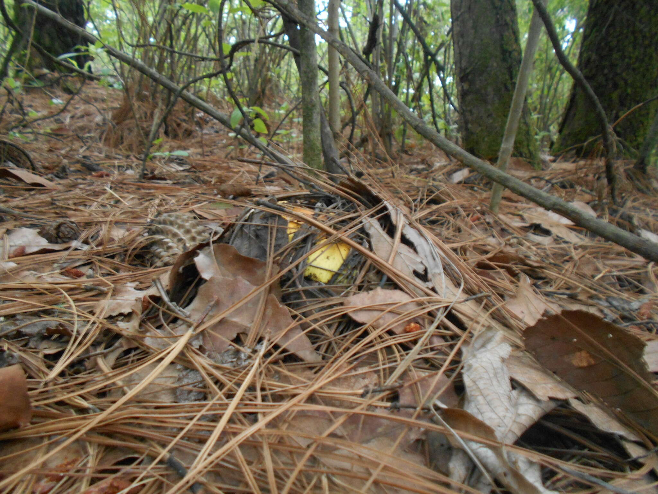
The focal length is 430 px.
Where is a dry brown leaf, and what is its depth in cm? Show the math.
Location: (243, 317)
Edges: (195, 261), (318, 361)
Apparent size = √((318 − 195)² + (361 − 261)²) = 159 px
True size ≈ 10.1 cm
Distance from the camera = focal length × true size ÷ apparent size = 430 × 10.1 ÷ 159 = 27.3 cm
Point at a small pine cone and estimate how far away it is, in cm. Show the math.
Location: (60, 232)
Edges: (39, 233), (79, 230)
Apparent size = √((79 − 39)² + (233 − 230)²) = 40 px
True size ≈ 3.5 cm
Distance from the camera = focal length × true size ÷ apparent size = 430 × 3.5 ÷ 40 = 37.6 cm
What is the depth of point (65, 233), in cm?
37.4
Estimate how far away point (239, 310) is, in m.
0.271
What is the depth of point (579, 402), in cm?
22.2
